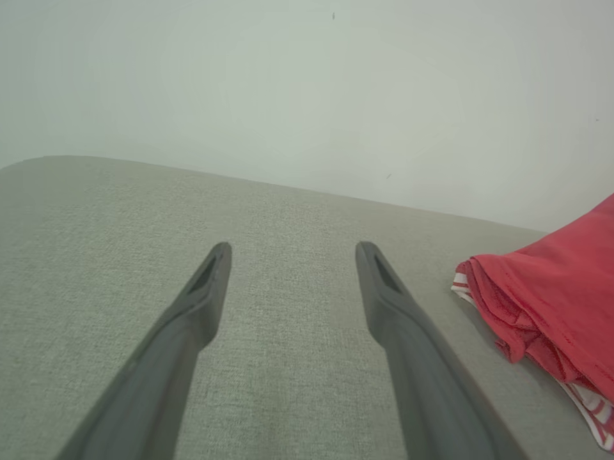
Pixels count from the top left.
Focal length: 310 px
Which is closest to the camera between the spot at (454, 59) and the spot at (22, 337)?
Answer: spot at (22, 337)
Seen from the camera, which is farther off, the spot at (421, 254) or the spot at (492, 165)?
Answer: spot at (492, 165)
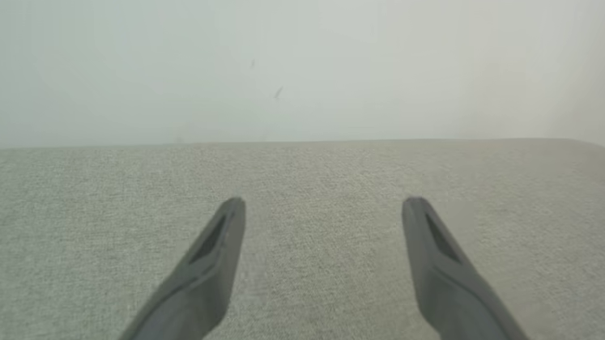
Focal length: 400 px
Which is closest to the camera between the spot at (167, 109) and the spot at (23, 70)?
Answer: spot at (23, 70)
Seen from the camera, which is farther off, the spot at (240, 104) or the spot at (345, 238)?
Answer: spot at (240, 104)
